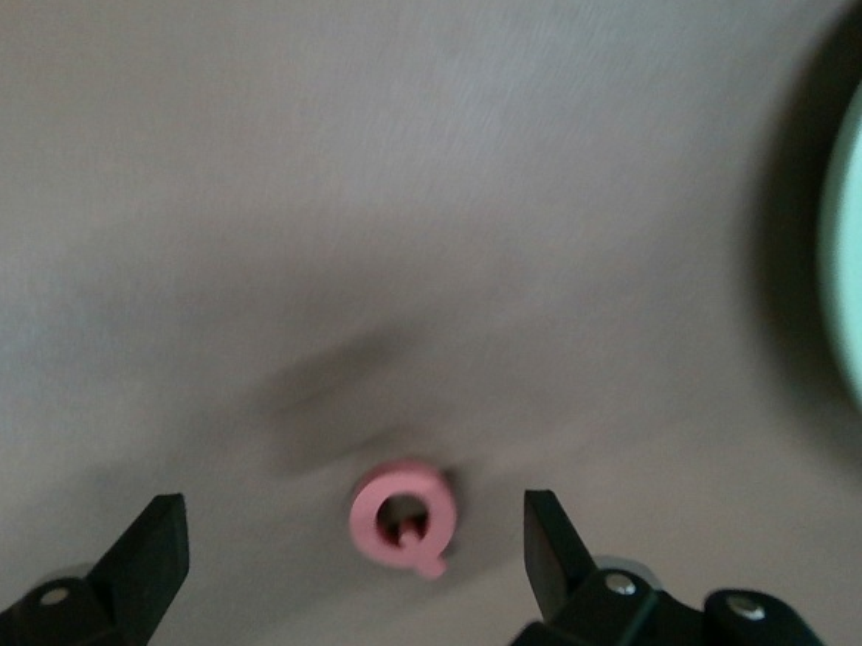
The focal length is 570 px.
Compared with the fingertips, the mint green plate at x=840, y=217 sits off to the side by 129 millimetres right.
